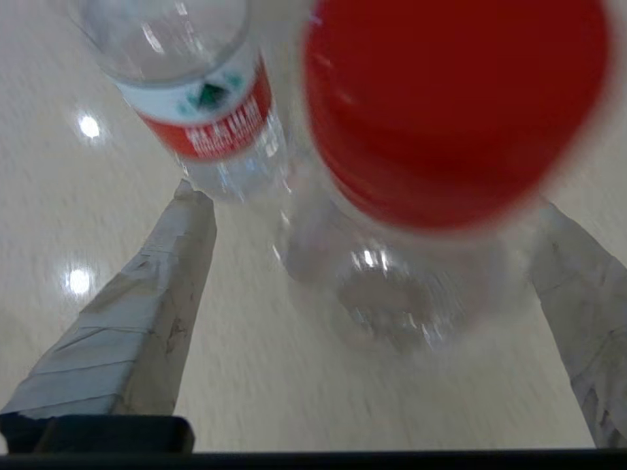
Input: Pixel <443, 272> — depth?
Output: 231 millimetres
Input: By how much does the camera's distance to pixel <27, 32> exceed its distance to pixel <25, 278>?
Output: 49 millimetres
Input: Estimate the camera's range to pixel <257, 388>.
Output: 220 millimetres
